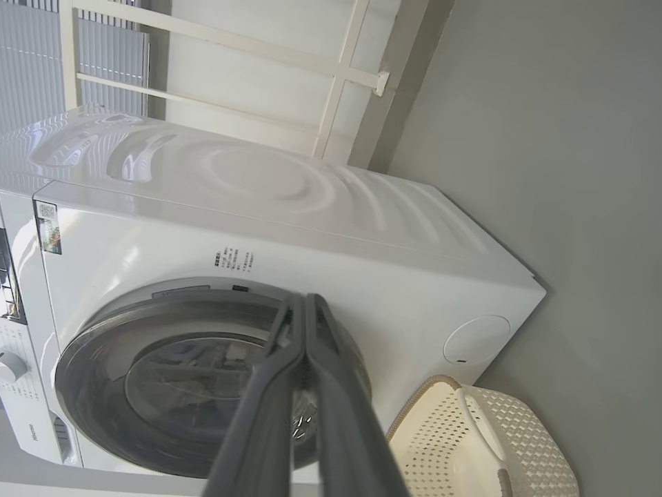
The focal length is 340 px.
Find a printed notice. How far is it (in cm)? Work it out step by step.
Pixel: (235, 259)
Edge pixels: (215, 254), (253, 263)
Apparent size = sqrt((253 - 215)^2 + (263 - 254)^2) = 39 px
Real size: about 4.6 cm
Distance = focal length * real size / apparent size = 340 * 4.6 / 39 = 40.1 cm
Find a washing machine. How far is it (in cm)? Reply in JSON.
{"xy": [140, 228], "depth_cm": 37.0}
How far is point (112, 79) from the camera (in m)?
1.017
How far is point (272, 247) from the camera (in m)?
0.392
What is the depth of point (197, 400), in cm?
57.6
